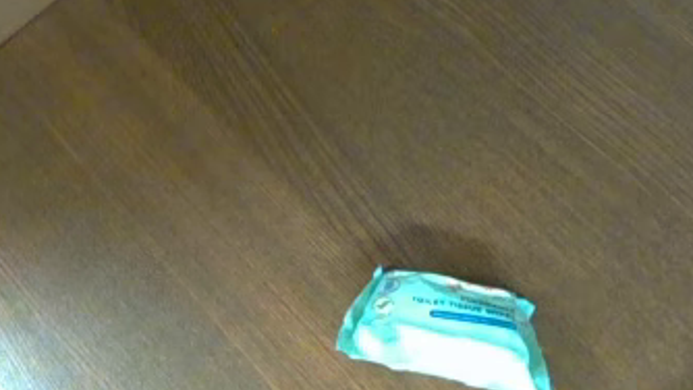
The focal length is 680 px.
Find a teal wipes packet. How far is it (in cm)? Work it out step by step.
Location: (440, 326)
Endpoints: (352, 307), (540, 350)
Size in pixels = sqrt((540 - 352)^2 + (350 - 307)^2) = 193 px
Actual size: about 11.1 cm
Distance from the camera = focal length * actual size / size in pixels = 680 * 11.1 / 193 = 39.1 cm
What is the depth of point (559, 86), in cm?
47.7
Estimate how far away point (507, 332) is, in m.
0.382
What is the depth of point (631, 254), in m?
0.438
